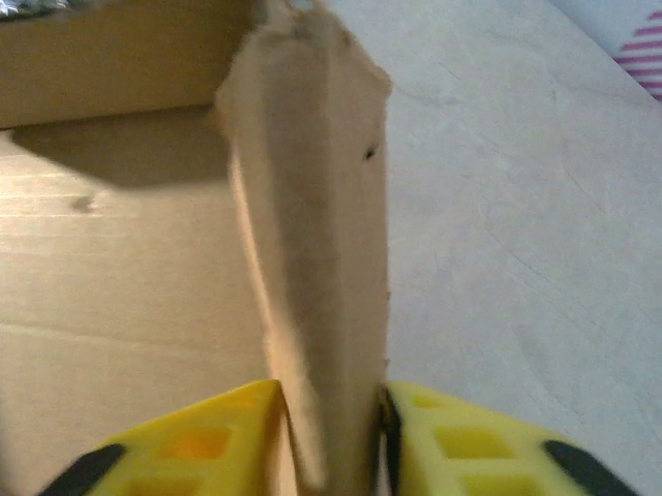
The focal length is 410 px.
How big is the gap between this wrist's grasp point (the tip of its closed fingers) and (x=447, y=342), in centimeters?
15.2

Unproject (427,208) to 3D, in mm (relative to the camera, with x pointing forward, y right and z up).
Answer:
(254, 63, 26)

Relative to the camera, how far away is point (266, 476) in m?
0.075

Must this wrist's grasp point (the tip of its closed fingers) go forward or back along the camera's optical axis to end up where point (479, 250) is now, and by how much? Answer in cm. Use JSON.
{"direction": "forward", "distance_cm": 15.2}

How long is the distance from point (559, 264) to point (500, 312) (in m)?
0.049

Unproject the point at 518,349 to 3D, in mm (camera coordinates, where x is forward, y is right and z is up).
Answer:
(226, 108, -56)

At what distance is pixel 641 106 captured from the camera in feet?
0.902

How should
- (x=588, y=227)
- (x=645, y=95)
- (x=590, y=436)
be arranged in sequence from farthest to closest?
(x=645, y=95) > (x=588, y=227) > (x=590, y=436)

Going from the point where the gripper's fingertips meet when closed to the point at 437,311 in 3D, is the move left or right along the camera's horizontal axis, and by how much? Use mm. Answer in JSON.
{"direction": "right", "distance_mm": 62}

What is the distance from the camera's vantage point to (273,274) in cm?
7.1

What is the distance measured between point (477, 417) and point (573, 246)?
214 mm

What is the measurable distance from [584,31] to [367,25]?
0.162m

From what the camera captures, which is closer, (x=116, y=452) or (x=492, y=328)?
(x=116, y=452)

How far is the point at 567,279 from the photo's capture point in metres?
0.238

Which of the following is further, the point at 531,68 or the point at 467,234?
the point at 531,68

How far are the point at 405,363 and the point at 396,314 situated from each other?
0.027 metres

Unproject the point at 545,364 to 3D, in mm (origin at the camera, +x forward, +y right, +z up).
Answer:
(223, 122, -64)

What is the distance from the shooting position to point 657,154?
0.864 feet

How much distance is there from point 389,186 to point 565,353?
0.140m

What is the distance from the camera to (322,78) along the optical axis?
66 millimetres

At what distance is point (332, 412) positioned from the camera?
78mm

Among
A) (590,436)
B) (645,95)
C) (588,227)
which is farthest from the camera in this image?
(645,95)

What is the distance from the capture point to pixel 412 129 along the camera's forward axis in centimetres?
27.2

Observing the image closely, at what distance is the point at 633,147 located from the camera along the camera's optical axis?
265 millimetres

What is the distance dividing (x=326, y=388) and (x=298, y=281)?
0.022 metres

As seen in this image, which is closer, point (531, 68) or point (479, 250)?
point (479, 250)

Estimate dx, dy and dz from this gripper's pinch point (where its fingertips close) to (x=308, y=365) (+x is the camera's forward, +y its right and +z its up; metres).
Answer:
(-0.018, -0.005, 0.014)
